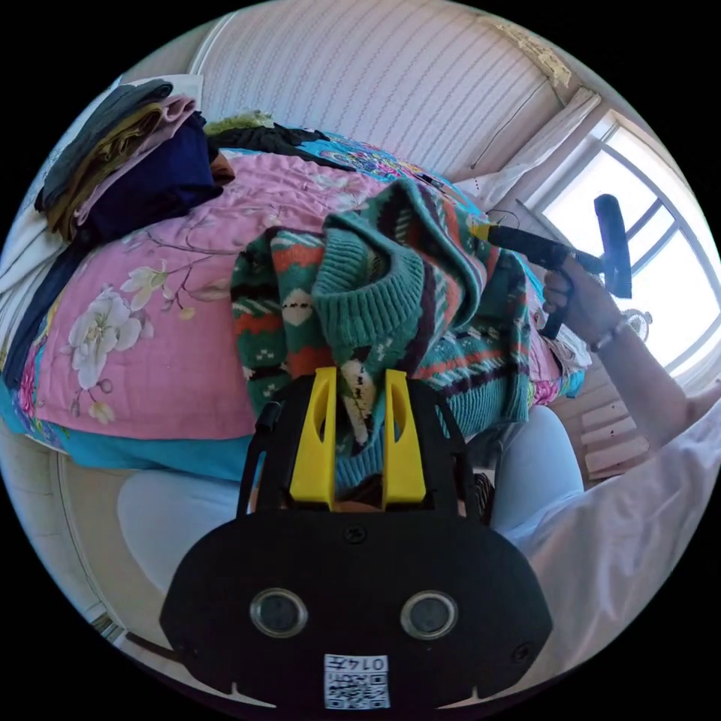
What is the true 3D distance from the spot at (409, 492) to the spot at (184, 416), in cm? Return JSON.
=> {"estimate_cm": 25.9}
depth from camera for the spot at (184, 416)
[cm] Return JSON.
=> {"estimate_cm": 19.1}
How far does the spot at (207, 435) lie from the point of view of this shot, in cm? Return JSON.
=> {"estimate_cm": 20.1}
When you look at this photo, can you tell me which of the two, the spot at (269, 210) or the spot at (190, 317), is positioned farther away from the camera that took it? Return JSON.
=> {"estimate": "spot at (269, 210)"}
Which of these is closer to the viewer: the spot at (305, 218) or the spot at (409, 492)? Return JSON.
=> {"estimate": "spot at (409, 492)"}
